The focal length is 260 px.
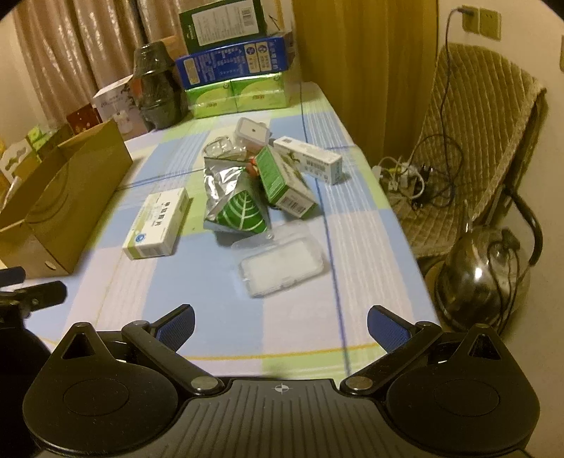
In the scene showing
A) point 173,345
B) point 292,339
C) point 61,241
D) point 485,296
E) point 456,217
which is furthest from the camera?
point 456,217

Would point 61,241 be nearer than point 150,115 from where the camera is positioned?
Yes

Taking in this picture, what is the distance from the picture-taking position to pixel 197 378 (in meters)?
0.06

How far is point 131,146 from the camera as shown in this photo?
0.63 meters

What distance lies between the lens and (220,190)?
14.15 inches

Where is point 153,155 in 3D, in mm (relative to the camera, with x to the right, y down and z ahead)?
(-303, -210, 551)

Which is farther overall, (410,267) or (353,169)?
(353,169)

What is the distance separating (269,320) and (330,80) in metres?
0.80

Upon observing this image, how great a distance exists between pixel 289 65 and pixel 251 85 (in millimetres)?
108

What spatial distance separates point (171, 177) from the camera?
0.47m

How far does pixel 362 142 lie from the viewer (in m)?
0.92

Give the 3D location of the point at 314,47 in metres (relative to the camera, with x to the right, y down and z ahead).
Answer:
(0.104, -0.612, 0.649)

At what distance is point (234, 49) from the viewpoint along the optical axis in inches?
19.44

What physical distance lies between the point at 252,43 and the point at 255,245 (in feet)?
1.62

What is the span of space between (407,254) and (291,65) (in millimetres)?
562

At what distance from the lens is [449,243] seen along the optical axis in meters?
0.66

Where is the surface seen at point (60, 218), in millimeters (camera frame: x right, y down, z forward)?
(-358, -41, 315)

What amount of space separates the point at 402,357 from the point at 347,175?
35.6 cm

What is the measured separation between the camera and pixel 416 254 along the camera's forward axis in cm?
66.0

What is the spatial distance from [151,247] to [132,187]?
24.1 centimetres

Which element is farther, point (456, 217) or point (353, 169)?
point (456, 217)

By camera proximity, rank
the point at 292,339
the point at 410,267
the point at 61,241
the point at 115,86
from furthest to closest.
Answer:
the point at 115,86, the point at 61,241, the point at 410,267, the point at 292,339

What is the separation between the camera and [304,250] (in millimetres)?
301
